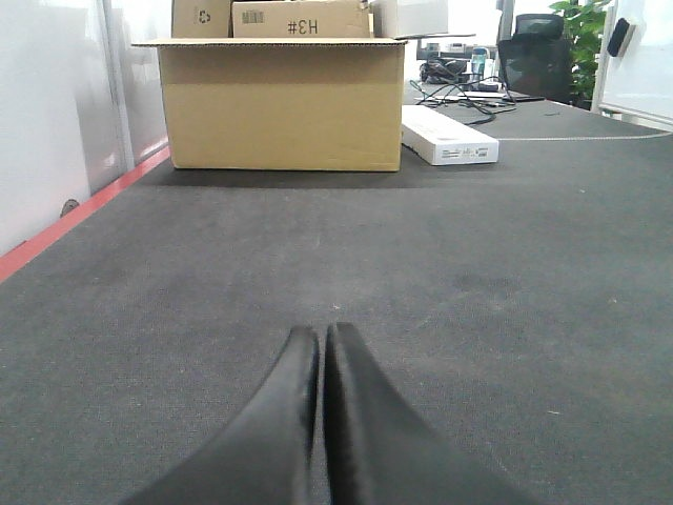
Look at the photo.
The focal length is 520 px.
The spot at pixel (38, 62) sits 78 centimeters from the camera.
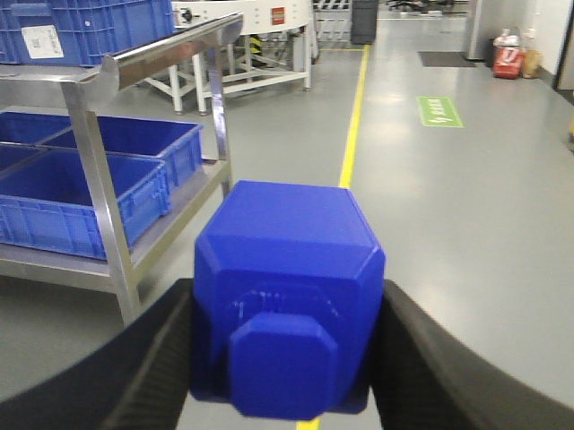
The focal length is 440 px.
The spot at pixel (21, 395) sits 7 centimeters from the camera.
